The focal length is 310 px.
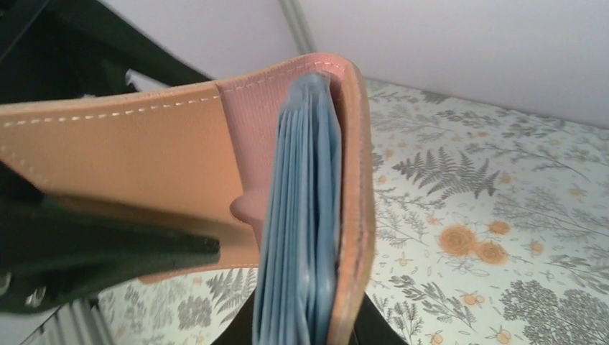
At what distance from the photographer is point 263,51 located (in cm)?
69.1

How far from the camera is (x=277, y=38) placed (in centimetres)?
70.3

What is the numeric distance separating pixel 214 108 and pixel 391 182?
46.2 centimetres

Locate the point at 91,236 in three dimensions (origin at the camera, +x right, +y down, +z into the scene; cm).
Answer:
(-6.3, 1.8, 9.0)

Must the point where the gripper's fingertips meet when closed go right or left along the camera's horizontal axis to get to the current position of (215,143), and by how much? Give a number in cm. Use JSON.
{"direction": "left", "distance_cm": 2.7}

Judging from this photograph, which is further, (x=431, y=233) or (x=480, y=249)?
(x=431, y=233)

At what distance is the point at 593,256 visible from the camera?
0.350 m

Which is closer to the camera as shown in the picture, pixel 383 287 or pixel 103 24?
pixel 103 24

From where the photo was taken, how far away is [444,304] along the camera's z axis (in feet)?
1.224

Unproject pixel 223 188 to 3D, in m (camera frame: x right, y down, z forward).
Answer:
(-0.026, 0.004, 0.098)

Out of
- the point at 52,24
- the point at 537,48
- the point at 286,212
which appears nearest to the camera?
the point at 286,212

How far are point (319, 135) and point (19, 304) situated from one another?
0.123 meters

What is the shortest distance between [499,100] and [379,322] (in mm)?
583

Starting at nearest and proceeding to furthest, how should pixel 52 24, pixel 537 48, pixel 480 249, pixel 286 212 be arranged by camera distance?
1. pixel 286 212
2. pixel 52 24
3. pixel 480 249
4. pixel 537 48

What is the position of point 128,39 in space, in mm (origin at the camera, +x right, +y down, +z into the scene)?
(-71, -54, 122)

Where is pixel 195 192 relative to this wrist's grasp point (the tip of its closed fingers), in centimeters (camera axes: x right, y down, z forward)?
(-3.7, -2.9, 0.2)

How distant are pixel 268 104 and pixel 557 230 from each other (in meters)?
0.448

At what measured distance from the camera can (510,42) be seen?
17.52 inches

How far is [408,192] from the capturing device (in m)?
0.487

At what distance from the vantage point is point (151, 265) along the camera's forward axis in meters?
0.110

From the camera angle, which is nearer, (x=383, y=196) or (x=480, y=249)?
(x=480, y=249)

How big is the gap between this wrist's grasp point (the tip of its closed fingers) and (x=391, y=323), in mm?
339

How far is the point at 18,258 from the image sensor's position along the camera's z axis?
0.081 metres

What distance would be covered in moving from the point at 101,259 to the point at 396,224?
1.375ft

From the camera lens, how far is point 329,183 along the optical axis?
61 millimetres

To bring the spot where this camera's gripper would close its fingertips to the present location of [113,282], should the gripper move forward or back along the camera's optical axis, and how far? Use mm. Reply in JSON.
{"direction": "forward", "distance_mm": 18}

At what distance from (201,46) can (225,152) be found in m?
0.591
